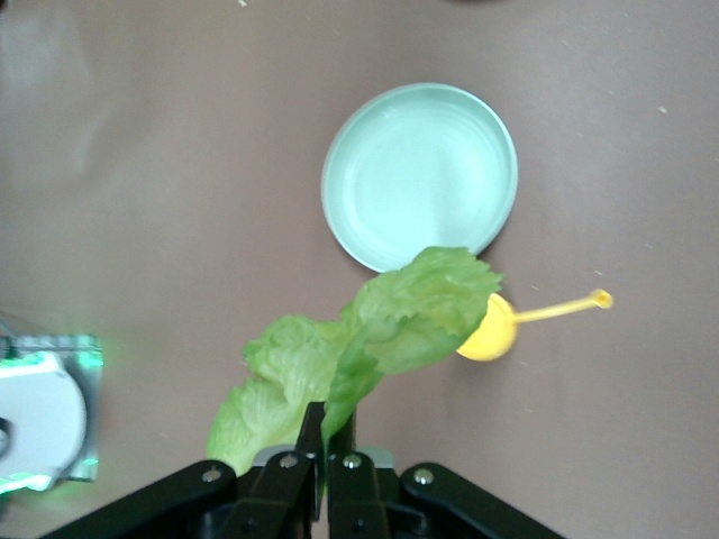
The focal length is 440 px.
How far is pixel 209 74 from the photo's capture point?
585mm

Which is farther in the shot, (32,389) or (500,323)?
(32,389)

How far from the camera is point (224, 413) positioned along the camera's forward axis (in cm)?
19.1

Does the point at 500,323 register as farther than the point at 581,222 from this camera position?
No

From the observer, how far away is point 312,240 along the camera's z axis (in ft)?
1.646

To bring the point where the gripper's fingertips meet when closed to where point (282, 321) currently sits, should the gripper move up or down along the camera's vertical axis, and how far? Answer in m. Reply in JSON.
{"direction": "up", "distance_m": 0.036}

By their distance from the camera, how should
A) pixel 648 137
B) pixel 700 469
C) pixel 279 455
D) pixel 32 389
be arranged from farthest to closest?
pixel 32 389 > pixel 648 137 > pixel 700 469 > pixel 279 455

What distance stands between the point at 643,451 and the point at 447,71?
40.9 cm

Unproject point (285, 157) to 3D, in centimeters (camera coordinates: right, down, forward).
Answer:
(-9.3, -13.8, 52.7)

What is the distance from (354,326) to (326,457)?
0.207ft

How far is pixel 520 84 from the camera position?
435 mm

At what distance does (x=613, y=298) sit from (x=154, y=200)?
567mm

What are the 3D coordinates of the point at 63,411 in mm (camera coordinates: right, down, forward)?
(-397, 186, 571)

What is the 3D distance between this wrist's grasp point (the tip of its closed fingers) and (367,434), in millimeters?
309

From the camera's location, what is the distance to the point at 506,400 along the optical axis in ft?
1.338

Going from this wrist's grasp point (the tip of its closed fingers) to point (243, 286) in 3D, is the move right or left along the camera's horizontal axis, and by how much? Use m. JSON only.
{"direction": "left", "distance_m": 0.134}

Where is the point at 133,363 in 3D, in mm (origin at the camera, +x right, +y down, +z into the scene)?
(-308, 124, 580)

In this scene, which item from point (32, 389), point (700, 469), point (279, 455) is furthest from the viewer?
point (32, 389)

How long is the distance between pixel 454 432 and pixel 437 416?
0.022 m

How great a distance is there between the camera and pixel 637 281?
0.380 metres

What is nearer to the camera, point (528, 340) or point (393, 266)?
point (528, 340)

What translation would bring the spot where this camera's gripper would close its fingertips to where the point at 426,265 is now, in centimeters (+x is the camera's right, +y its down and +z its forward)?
(3.8, -6.2, 1.9)

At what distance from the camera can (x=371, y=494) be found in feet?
0.329

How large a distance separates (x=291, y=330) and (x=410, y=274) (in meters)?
0.062

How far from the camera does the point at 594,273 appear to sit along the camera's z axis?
1.289 ft

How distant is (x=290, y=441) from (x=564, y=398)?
0.306 metres

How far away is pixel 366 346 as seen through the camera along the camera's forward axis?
14.8cm
